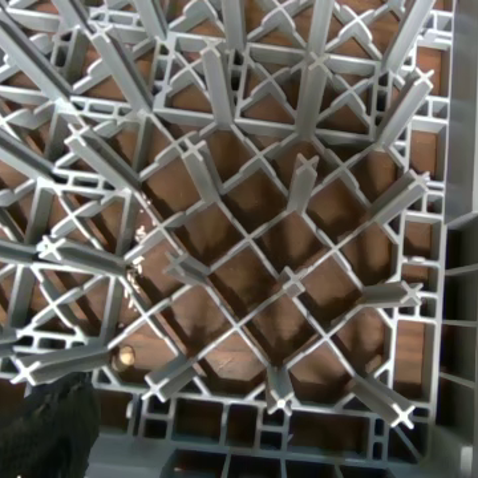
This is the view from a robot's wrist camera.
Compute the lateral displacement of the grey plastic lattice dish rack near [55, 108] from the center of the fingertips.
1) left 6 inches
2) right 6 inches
1
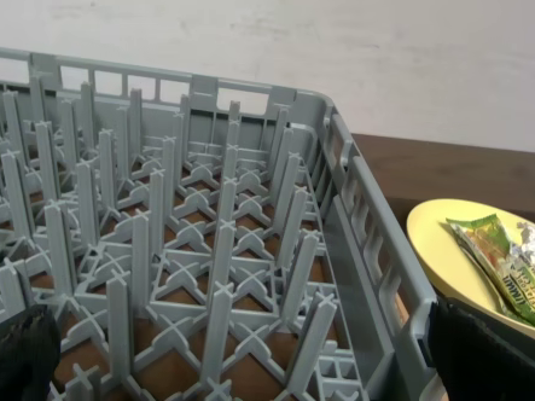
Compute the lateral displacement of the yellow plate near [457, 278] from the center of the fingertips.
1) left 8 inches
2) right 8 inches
2
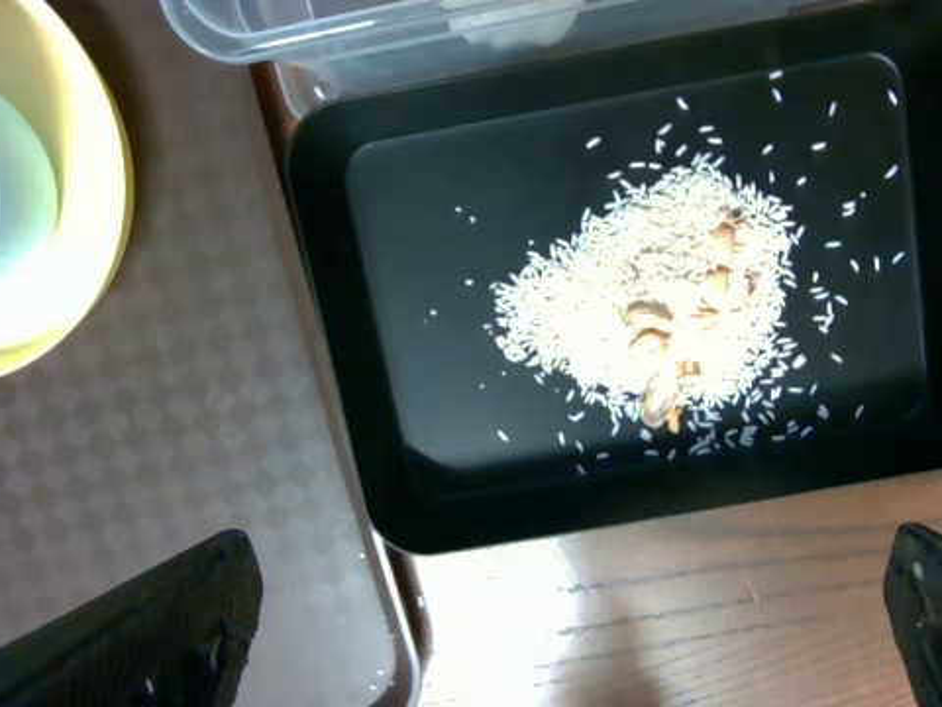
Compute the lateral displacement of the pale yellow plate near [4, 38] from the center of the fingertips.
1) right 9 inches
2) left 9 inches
2
